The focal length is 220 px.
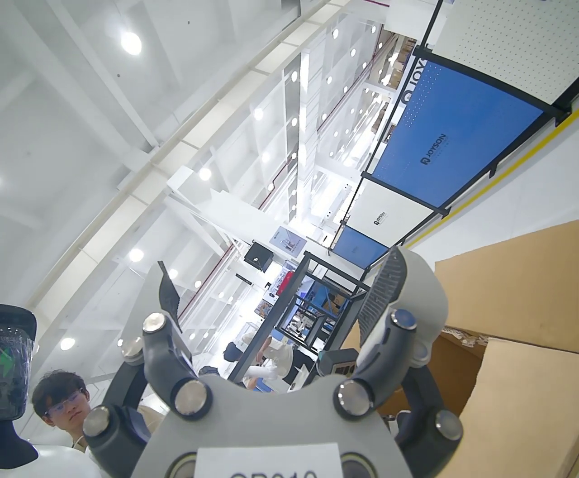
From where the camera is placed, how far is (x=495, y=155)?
1799 millimetres

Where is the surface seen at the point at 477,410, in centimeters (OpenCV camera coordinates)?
(19.6, 16.6, 20.2)

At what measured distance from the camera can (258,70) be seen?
3928mm

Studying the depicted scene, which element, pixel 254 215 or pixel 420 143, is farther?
pixel 254 215

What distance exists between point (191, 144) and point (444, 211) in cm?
392.3

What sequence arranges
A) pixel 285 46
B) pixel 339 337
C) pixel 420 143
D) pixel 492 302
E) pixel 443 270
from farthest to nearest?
pixel 285 46, pixel 420 143, pixel 339 337, pixel 443 270, pixel 492 302

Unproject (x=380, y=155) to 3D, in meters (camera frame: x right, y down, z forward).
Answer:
(1.135, -1.010, 2.472)

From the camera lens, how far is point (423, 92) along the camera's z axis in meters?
1.725

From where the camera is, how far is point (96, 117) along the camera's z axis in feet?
9.340

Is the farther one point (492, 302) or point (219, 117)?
point (219, 117)

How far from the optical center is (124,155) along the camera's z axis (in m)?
3.446

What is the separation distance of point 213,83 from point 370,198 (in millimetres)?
3570

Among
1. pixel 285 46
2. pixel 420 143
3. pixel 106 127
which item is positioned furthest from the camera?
pixel 285 46

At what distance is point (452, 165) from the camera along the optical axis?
83.14 inches

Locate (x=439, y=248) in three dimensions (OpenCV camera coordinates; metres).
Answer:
(1.730, 0.063, 2.338)

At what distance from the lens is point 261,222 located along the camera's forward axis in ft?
13.423

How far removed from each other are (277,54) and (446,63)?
3631 millimetres

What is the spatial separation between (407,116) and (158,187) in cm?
359.9

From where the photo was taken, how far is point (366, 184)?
113.78 inches

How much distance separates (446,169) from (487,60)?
1043 mm

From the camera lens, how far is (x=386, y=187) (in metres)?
2.751

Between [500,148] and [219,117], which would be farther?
[219,117]

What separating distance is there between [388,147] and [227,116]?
9.293 ft
